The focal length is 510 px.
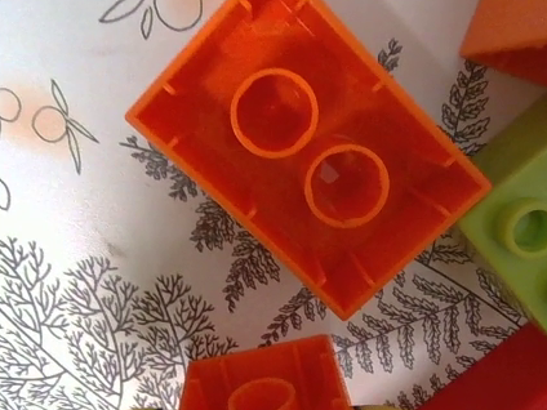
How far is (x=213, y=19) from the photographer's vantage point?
71mm

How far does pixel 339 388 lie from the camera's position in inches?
3.61

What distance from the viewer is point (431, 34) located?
96 mm

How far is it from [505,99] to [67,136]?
0.084 m

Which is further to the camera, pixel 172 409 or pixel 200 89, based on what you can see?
pixel 172 409

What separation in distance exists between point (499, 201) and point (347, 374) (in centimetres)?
5.1

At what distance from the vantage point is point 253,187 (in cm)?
8.8

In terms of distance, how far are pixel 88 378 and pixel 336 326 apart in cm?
5.6

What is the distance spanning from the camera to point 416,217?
0.085 m

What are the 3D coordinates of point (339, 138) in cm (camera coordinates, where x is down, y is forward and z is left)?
(-1.1, 8.4, -1.1)

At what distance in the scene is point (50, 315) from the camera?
0.343 feet

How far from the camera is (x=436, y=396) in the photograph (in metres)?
0.112

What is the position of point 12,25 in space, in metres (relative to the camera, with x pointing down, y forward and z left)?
(-0.033, 0.092, 0.048)

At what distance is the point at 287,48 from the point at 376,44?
0.069 feet

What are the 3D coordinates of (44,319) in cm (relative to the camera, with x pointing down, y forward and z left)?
(2.5, 10.5, 4.9)

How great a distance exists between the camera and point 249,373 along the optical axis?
4.08 inches

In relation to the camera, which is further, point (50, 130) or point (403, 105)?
point (50, 130)

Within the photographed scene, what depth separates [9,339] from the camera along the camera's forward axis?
0.346 ft

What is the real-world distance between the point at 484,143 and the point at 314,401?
0.061 metres

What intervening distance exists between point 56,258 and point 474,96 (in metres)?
0.089
